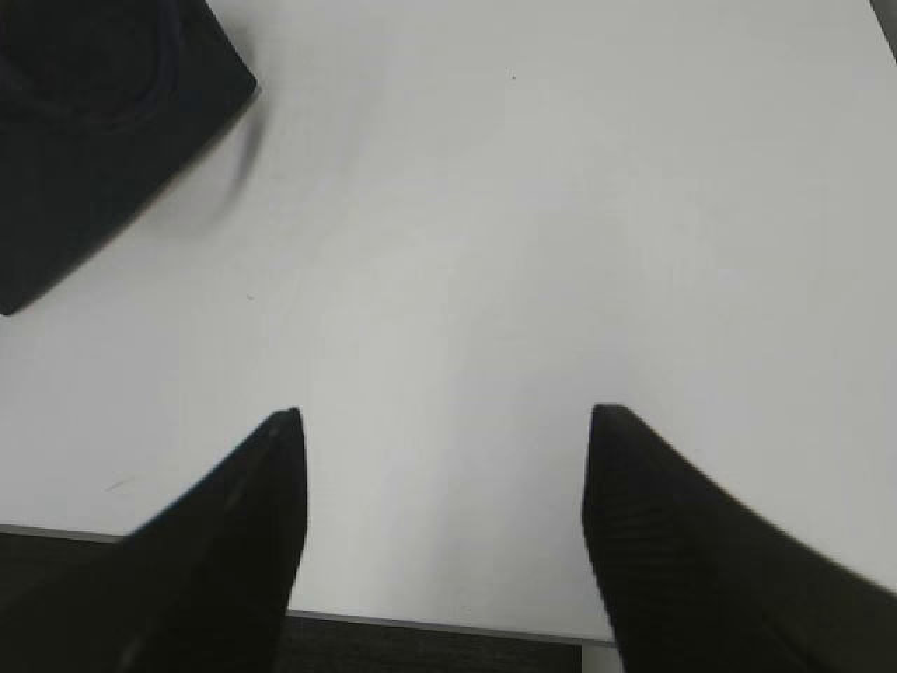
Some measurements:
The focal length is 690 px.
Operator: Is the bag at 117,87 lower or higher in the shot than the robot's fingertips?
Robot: Higher
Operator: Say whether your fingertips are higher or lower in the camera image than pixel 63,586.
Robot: Higher
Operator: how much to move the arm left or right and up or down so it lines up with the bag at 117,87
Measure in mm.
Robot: Left: 177 millimeters; up: 27 millimeters
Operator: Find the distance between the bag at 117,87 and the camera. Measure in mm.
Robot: 387 millimeters
